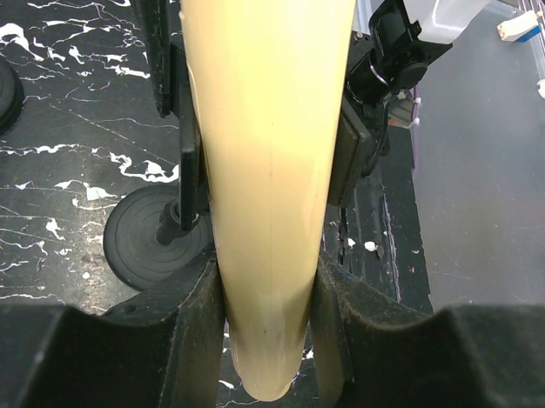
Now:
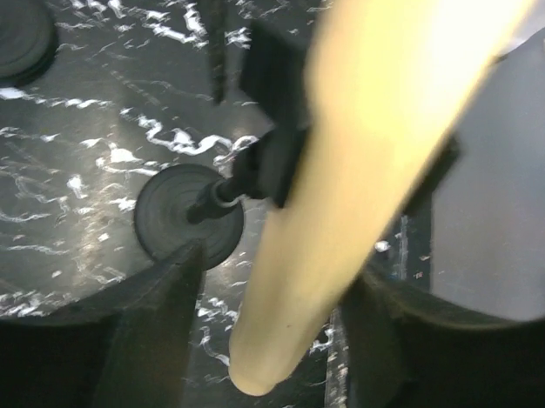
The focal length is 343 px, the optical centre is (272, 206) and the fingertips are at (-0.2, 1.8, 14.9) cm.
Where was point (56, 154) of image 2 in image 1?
[30, 201]
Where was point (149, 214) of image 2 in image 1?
[119, 241]
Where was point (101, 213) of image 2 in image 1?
[80, 252]
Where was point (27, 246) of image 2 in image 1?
[8, 296]
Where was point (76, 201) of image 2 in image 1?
[54, 244]
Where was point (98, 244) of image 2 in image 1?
[81, 283]
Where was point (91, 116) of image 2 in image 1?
[62, 159]
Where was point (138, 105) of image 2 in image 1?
[107, 144]
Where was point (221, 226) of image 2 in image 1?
[191, 243]
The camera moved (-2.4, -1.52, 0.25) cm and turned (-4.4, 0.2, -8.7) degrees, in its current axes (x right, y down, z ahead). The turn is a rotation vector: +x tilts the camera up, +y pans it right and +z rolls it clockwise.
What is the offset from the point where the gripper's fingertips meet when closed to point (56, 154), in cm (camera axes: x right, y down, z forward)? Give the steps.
Same point in image 1: (30, 201)
Lens distortion: small
Without the rotation = (30, 201) rotated by (4.4, -0.2, 8.7) degrees = (32, 138)
Disparity in x = 32 − 56 = -24 px
Pixels from centre = 32 − 272 = -240 px
Depth = (focal length × move right − pixels from centre × move ahead) / disparity = (343 × (-2.4) − (-240) × 0.25) / (-24) = (-823.2 − (-60)) / (-24) = -763.2 / (-24) = 31.8 cm
Right of the camera ≈ -20.3 cm
Down from the camera ≈ -4.9 cm
Offset = (right, down, depth) − fingertips = (-20.3, -4.9, 31.8) − (-0.2, 1.8, 14.9) = (-20.1, -6.7, 16.9) cm
Between the fingers? no
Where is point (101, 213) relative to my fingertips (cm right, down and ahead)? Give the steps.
Same point in image 1: (80, 252)
Lens distortion: small
Without the rotation = (80, 252) rotated by (4.4, -0.2, 8.7) degrees = (76, 196)
Disparity in x = 76 − 101 = -25 px
Pixels from centre = 76 − 272 = -196 px
Depth = (focal length × move right − pixels from centre × move ahead) / disparity = (343 × (-2.4) − (-196) × 0.25) / (-25) = (-823.2 − (-49)) / (-25) = -774.2 / (-25) = 31.0 cm
Right of the camera ≈ -15.6 cm
Down from the camera ≈ 0.7 cm
Offset = (right, down, depth) − fingertips = (-15.6, 0.7, 31.0) − (-0.2, 1.8, 14.9) = (-15.4, -1.1, 16.1) cm
Between the fingers? no
